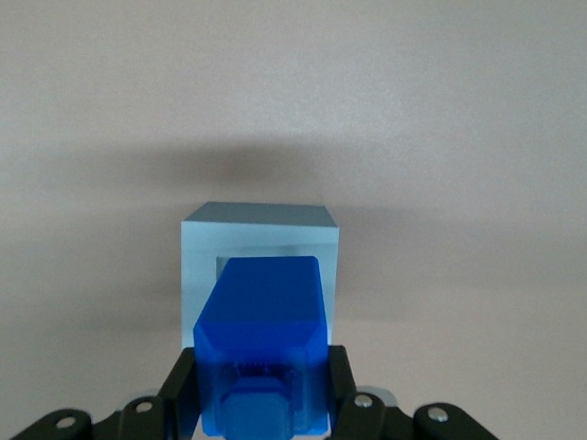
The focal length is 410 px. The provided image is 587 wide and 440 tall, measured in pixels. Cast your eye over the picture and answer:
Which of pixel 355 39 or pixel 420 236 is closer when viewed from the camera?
pixel 355 39

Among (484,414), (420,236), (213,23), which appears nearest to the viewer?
(213,23)

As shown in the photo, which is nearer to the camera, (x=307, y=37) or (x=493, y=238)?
(x=307, y=37)

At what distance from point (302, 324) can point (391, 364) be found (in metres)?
0.232

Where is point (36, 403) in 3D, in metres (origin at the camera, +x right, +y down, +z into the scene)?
(-0.215, 0.154, 0.339)

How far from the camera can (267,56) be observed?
29.5cm

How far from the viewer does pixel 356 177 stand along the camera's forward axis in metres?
0.312

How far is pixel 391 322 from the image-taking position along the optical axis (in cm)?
33.3

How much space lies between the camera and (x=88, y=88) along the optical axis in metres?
0.296

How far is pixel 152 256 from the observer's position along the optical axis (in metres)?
0.319

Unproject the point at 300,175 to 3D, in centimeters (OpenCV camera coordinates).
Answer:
(0.5, -3.4, 31.0)

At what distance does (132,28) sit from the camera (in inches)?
11.39

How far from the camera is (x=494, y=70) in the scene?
0.301 meters

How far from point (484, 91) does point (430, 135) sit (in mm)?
51

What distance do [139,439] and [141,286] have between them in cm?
24.8

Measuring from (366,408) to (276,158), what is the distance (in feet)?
0.750

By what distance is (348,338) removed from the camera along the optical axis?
33.5cm

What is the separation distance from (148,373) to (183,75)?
0.787ft

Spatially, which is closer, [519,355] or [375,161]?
[375,161]

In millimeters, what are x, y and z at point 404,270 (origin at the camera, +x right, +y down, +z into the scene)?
(88, 40, 326)

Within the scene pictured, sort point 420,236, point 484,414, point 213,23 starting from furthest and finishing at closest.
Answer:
point 484,414
point 420,236
point 213,23

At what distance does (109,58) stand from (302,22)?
0.466ft

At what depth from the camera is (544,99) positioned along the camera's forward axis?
305mm
